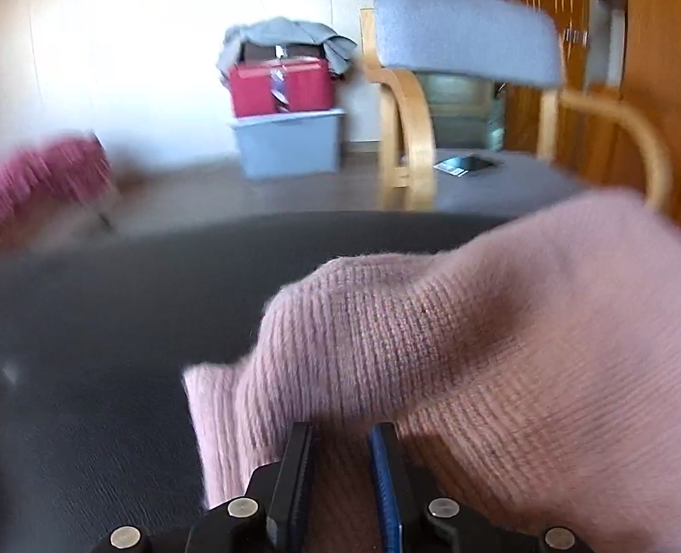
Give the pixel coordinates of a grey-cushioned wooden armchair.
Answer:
(467,80)

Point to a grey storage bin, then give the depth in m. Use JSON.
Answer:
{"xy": [287, 142], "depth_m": 1.967}

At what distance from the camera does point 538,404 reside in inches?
4.38

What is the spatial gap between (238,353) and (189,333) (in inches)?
1.58

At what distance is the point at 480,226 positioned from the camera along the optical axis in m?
0.319

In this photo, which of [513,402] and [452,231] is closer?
[513,402]

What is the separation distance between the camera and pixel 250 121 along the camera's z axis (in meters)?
1.843

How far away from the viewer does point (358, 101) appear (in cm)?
224.3

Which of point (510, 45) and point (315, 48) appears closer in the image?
point (510, 45)

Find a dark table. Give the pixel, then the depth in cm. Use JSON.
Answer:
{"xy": [56, 394], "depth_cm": 18.0}

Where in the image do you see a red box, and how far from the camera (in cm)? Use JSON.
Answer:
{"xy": [282, 88], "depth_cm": 177.9}

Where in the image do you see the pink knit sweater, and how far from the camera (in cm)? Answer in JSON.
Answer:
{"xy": [538, 368], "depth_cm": 12.2}

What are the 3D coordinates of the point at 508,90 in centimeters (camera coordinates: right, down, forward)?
(122.0, -142.8, 244.8)

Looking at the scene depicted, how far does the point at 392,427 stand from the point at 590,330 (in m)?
0.089

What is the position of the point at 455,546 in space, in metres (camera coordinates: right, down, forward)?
(0.022, 0.050, 0.057)

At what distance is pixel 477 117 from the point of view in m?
3.289

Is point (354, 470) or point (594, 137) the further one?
point (594, 137)

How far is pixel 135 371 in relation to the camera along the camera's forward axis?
19.4 cm

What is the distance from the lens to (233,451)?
0.118 meters

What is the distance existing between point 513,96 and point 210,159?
2.118m

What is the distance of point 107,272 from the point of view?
0.292 meters

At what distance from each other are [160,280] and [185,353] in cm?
9.2
